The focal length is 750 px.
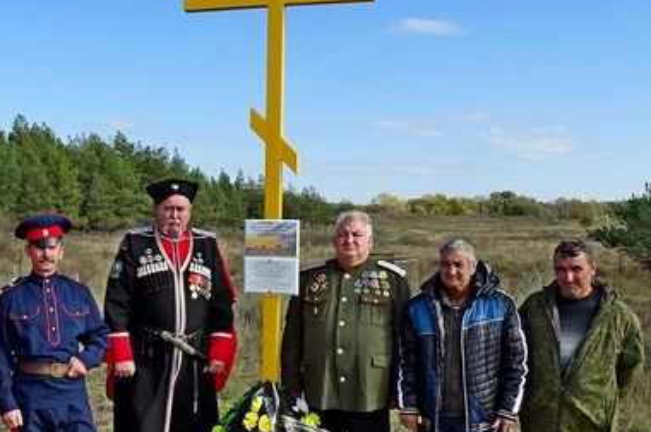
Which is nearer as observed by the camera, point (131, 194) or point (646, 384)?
point (646, 384)

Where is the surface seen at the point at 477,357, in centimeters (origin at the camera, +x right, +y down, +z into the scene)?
(70, 66, 353)

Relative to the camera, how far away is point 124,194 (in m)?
41.5

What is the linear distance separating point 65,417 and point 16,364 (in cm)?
34

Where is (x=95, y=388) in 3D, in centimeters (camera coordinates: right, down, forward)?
(-243, 181, 766)

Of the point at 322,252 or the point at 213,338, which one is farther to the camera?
the point at 322,252

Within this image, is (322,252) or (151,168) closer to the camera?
(322,252)

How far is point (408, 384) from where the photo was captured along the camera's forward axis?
365cm

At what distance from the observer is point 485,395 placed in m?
3.53

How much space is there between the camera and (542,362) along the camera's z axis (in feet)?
11.6

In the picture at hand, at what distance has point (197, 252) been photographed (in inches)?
157

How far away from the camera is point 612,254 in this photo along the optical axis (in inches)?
1355

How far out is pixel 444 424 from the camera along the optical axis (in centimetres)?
364

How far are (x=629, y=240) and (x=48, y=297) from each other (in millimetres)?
20056

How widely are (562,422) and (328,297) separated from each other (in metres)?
1.22

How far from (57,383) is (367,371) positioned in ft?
4.86

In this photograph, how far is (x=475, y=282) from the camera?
11.8 ft

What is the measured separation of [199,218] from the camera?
40.6 metres

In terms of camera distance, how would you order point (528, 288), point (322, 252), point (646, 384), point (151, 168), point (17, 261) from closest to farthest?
point (646, 384) < point (528, 288) < point (17, 261) < point (322, 252) < point (151, 168)

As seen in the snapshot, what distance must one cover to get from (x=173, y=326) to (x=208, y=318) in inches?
8.5

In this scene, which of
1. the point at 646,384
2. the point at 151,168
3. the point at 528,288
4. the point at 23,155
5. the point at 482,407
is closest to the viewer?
the point at 482,407

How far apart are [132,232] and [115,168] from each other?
39.9m

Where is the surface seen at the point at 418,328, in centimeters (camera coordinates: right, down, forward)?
(44, 54, 363)
